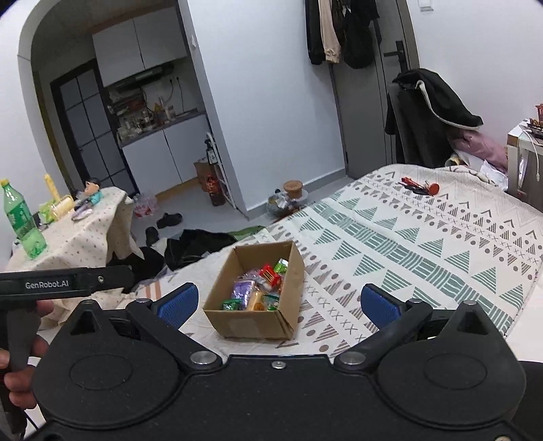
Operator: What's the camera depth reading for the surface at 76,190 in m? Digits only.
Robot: 2.42
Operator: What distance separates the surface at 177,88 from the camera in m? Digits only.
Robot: 2.61
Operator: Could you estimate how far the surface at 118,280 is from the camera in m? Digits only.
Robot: 0.17
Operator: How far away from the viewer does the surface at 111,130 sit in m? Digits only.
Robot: 2.44
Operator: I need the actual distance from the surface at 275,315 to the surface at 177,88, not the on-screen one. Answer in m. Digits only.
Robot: 3.11
